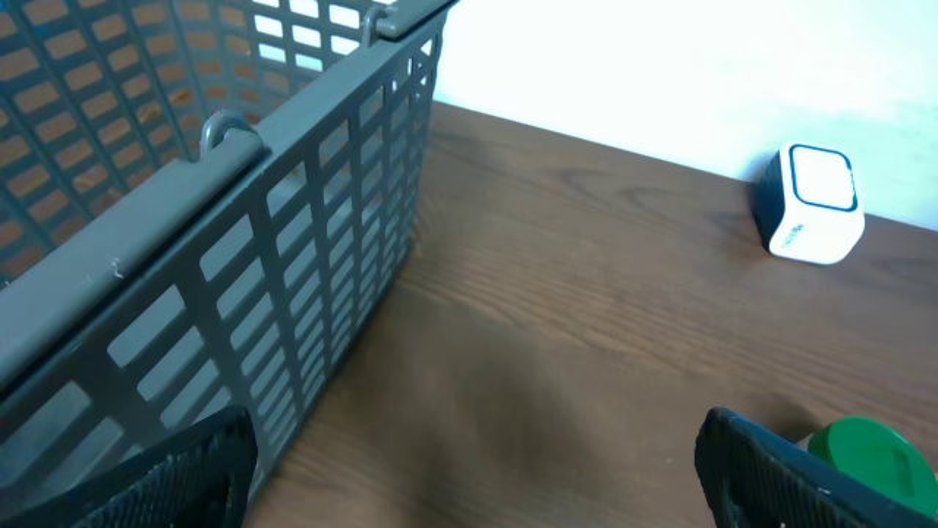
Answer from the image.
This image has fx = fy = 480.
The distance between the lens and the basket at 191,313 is 15.7 centimetres.
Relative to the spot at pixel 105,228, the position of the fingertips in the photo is lower.
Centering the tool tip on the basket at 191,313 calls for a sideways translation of 9.3 centimetres to the left.
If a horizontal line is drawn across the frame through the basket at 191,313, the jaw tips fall below it.
